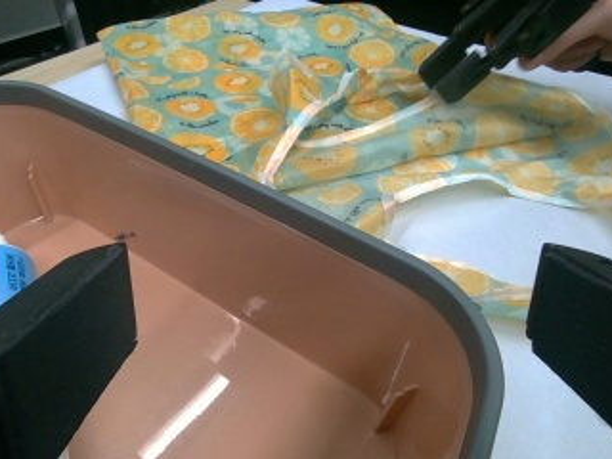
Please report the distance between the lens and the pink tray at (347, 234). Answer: 0.152 metres
